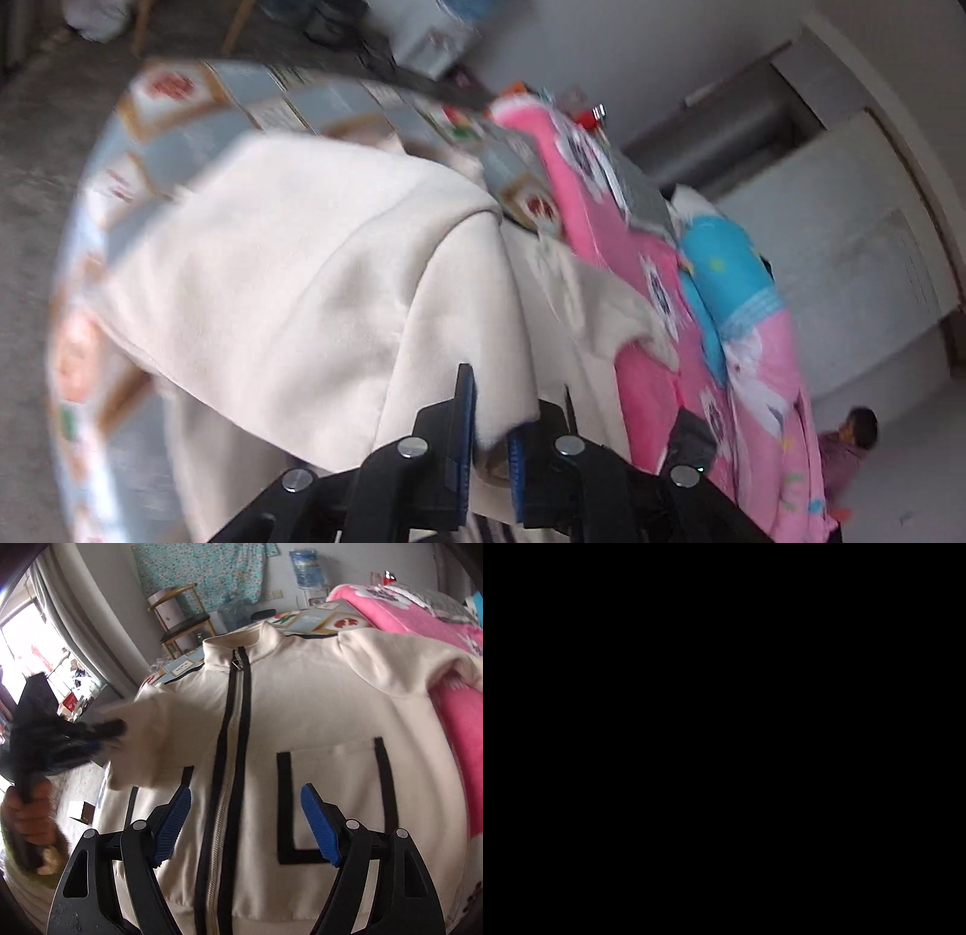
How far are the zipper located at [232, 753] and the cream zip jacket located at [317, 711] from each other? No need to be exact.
12 centimeters.

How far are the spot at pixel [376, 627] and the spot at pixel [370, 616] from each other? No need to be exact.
6 centimeters.

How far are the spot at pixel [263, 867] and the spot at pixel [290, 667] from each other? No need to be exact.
29 centimeters.

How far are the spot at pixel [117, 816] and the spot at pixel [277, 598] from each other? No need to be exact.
200 centimeters.

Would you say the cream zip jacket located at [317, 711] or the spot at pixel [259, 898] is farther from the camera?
The cream zip jacket located at [317, 711].

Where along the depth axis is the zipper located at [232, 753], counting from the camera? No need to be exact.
24 centimeters.

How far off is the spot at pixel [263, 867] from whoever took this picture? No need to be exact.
14 centimeters.

